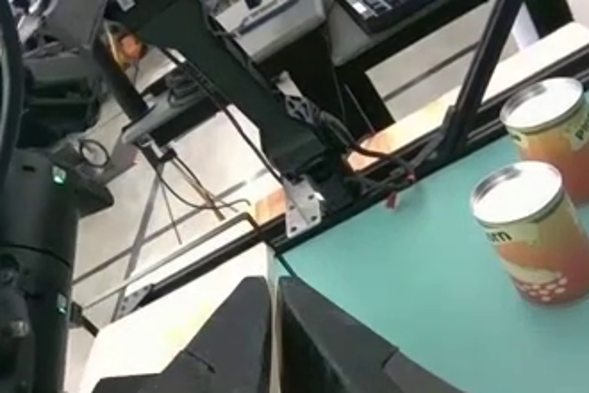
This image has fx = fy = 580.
depth reading for the can @ (525, 215): 41.7 cm
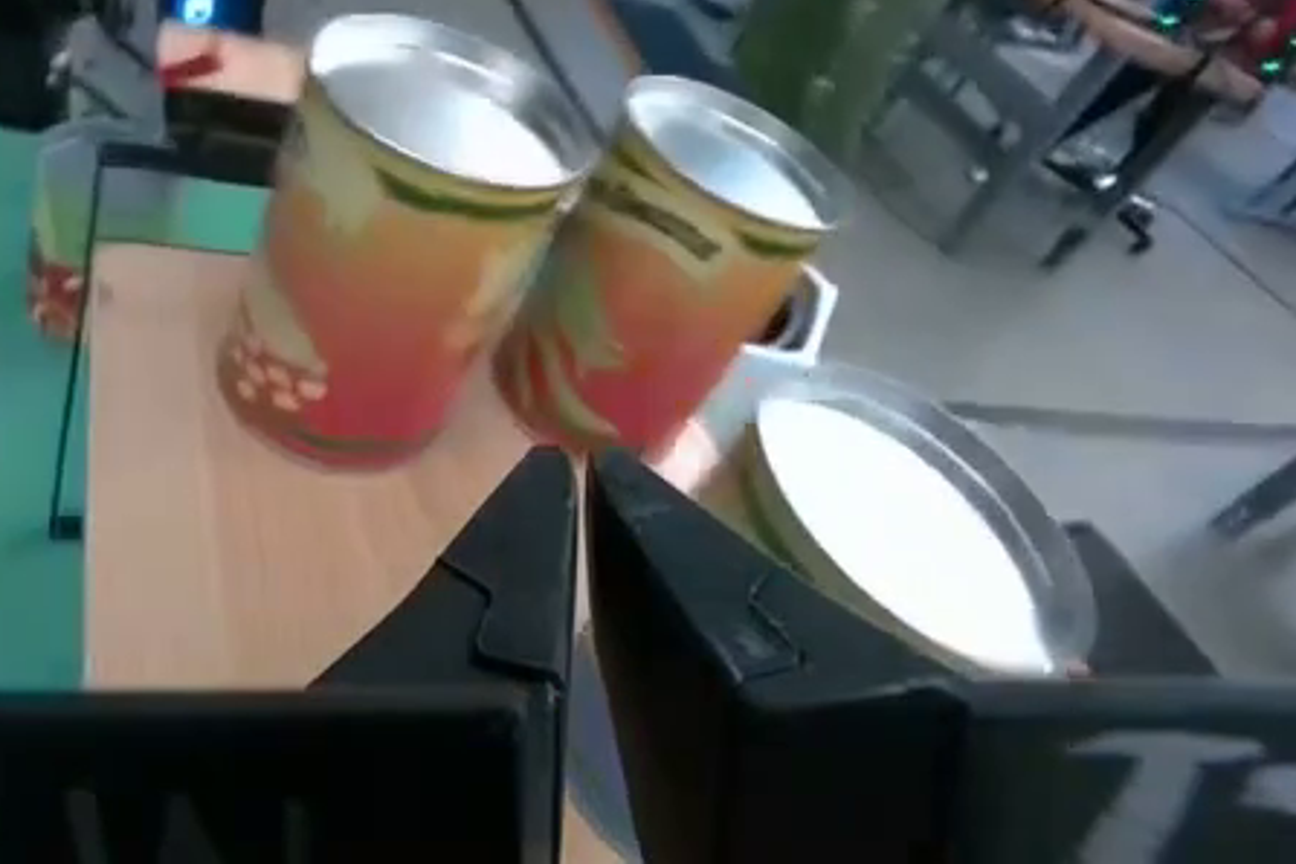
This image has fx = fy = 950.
depth reading for the can @ (439, 152): 19.8 cm
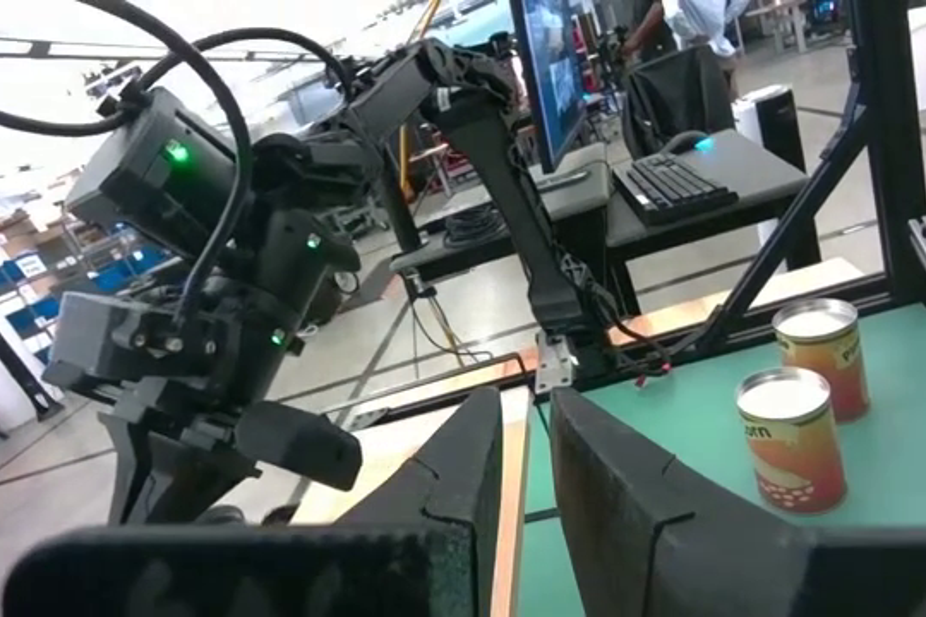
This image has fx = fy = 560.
depth reading for the can @ (784, 401): 42.6 cm
